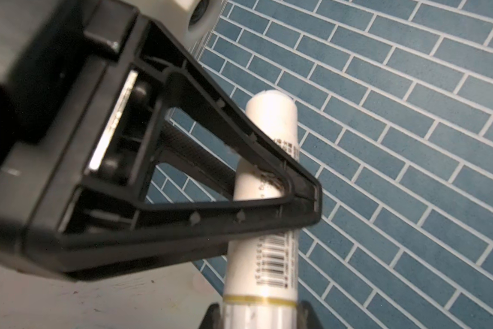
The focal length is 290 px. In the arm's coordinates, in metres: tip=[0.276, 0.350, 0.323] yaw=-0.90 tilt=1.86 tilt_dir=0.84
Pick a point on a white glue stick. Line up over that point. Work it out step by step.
White glue stick: pixel (261, 274)
Where the gripper would land: (252, 318)
Offset right in the picture ≈ -0.005 m (as if seen from straight overhead; perspective puts the point's pixel right of the landing spot)
Offset up in the picture ≈ -0.002 m
Picture right, in the arm's axes = (cos(yaw), sin(yaw)) = (cos(-0.90), sin(-0.90)) = (0.622, -0.783)
Picture up, in the arm's axes = (-sin(yaw), cos(yaw)) = (0.783, 0.622)
Move = offset right × picture right + offset up × picture up = -0.005 × (0.622, -0.783) + (-0.002) × (0.783, 0.622) = (-0.005, 0.003) m
Goal = tip + move = (0.276, 0.350) + (-0.005, 0.003) = (0.271, 0.353) m
Distance to move = √((-0.005)² + 0.003²) = 0.006 m
Lined up to begin with (within 0.02 m)? 0.006 < 0.02, so yes
